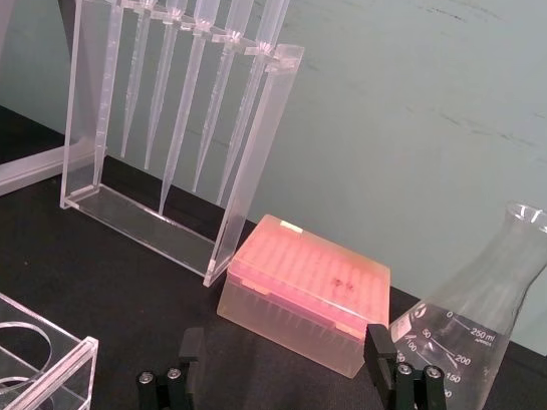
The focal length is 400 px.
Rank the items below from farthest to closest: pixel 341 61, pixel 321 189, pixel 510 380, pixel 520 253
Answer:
pixel 321 189
pixel 341 61
pixel 510 380
pixel 520 253

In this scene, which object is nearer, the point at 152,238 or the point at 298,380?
the point at 298,380

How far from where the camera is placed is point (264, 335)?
283 millimetres

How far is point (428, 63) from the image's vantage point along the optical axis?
0.558m

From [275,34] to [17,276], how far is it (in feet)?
0.808

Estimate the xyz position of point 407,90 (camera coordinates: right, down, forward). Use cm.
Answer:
(19.3, -16.4, 58.1)

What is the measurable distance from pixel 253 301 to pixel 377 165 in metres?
0.432

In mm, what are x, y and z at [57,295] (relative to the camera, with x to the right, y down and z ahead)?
(-153, 64, 270)

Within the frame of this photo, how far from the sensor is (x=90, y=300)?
27.5 cm

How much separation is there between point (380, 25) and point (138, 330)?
0.504 metres

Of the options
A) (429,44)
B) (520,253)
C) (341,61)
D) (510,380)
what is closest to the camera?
(520,253)

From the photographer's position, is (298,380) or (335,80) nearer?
(298,380)

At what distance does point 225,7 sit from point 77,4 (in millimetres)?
413

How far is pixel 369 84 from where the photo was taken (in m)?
0.593

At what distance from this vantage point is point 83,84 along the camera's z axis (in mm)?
302

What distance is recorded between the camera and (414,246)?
2.221 ft

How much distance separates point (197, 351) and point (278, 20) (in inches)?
7.68

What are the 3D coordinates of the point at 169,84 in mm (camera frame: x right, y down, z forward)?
(-189, -217, 711)

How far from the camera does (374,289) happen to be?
281 millimetres

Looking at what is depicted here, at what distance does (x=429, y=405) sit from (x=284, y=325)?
15.0cm

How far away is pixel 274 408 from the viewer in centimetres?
24.2

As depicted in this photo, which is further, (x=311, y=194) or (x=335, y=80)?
(x=311, y=194)

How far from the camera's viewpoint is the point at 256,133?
26.0cm
